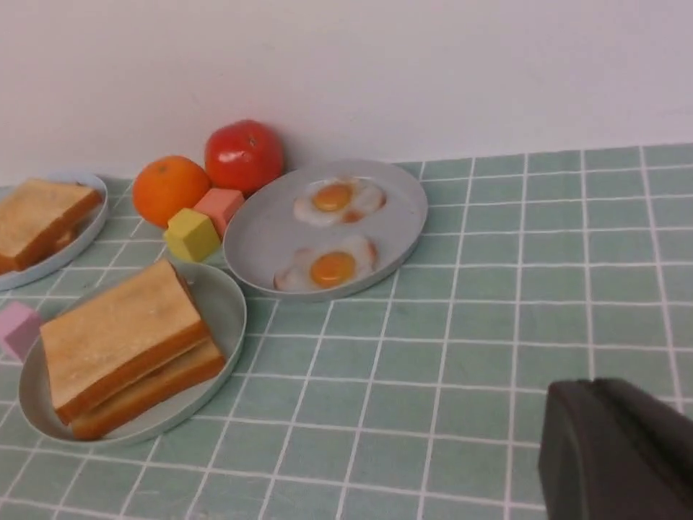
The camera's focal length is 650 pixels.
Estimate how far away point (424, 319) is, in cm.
49.0
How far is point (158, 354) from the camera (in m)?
0.466
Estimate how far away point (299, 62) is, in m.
0.607
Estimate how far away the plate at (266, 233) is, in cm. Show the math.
Real span ~ 18.3 cm
Edge pixels: (223, 248), (427, 214)
Span in pixels = sqrt((427 - 223)**2 + (248 - 214)**2) = 207 px
Distance = focal length * real span / span in pixels = 650 * 18.3 / 207 = 57.5 cm
